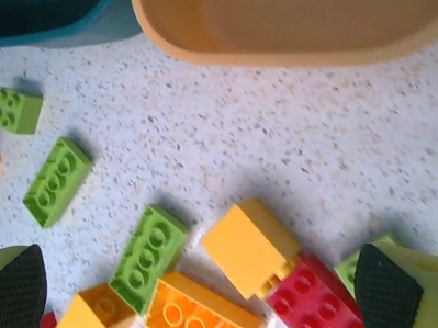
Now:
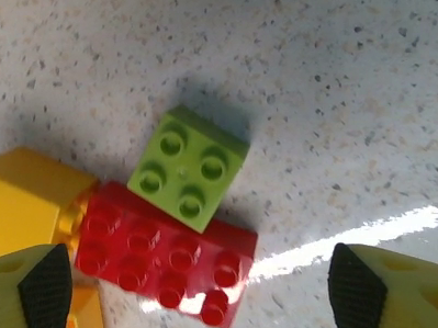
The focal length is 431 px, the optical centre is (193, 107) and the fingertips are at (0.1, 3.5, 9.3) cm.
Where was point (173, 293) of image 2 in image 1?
out of view
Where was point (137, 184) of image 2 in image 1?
[344, 273]
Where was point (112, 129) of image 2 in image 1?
[330, 220]
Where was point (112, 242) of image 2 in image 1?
[303, 299]
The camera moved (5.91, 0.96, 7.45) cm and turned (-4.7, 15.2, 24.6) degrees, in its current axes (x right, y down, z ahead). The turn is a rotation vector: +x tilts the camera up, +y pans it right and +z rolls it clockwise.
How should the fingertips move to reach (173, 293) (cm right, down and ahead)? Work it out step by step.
Same point in image 1: out of view, so can't triangulate
Estimated depth: about 15.4 cm
Right of the camera = (x - centre x) * depth / focal length = (173 - 193) * 15.4 / 431 = -0.7 cm
Down from the camera = (y - centre y) * depth / focal length = (293 - 107) * 15.4 / 431 = 6.6 cm
Offset = (right, down, depth) - fingertips = (-0.7, 6.6, 15.4) - (0.1, 3.5, 9.3) = (-0.8, 3.1, 6.1) cm
Would the fingertips close on that exact spot? no
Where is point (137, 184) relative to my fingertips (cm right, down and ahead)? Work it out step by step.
Same point in image 1: (344, 273)
Lens distortion: small
With the camera's turn undone = (344, 273) rotated by (4.7, -15.2, -24.6) degrees = (268, 177)
Disparity in x = 268 - 137 = 131 px
Pixels from centre = 268 - 193 = 75 px
Depth = (focal length * move right - pixels from centre * move ahead) / disparity = (431 * 5.91 - 75 * 7.45) / 131 = (2547.21 - 558.75) / 131 = 1988.46 / 131 = 15.2 cm
Right of the camera = (x - centre x) * depth / focal length = (137 - 193) * 15.2 / 431 = -2.0 cm
Down from the camera = (y - centre y) * depth / focal length = (184 - 107) * 15.2 / 431 = 2.7 cm
Offset = (right, down, depth) - fingertips = (-2.0, 2.7, 15.2) - (0.1, 3.5, 9.3) = (-2.1, -0.8, 5.9) cm
Would the fingertips close on that exact spot? no
